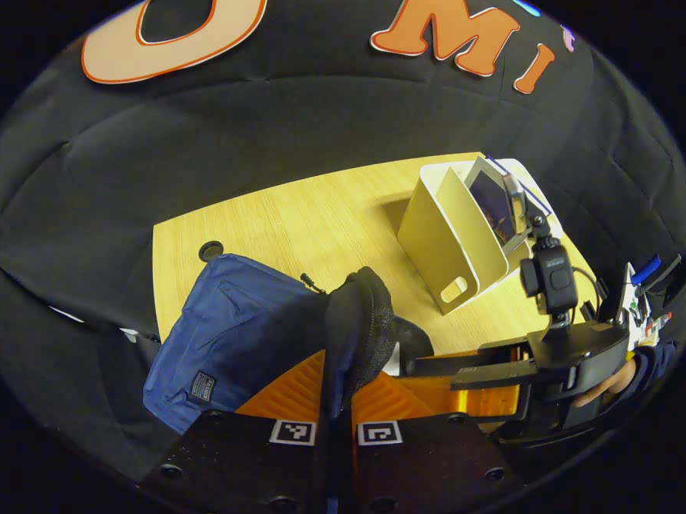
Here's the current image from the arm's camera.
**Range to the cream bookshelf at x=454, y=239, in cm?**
approx. 34.9 centimeters

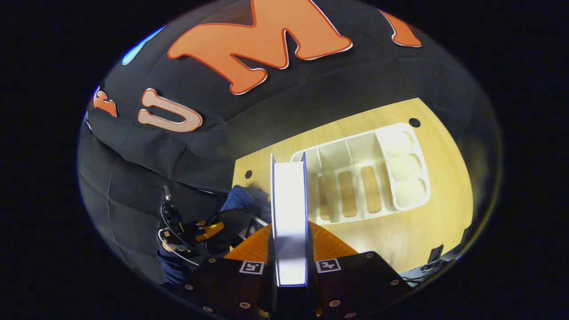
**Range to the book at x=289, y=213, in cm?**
approx. 13.4 centimeters

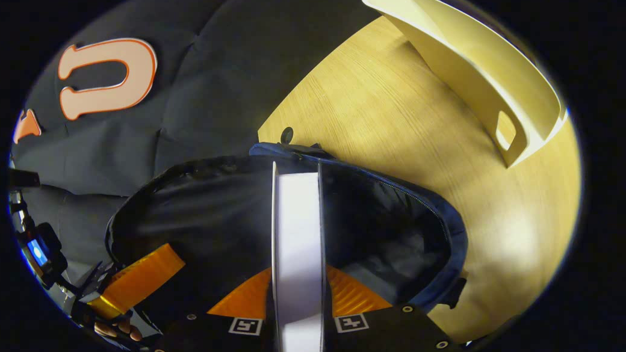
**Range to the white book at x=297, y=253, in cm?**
approx. 11.7 centimeters

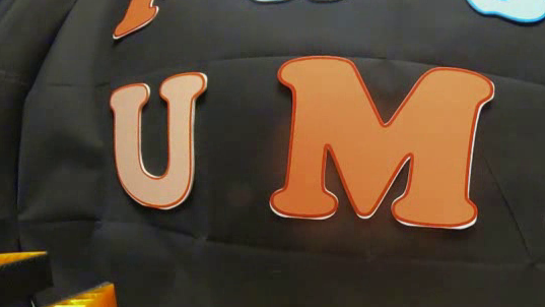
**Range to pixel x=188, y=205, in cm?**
approx. 66.3 centimeters

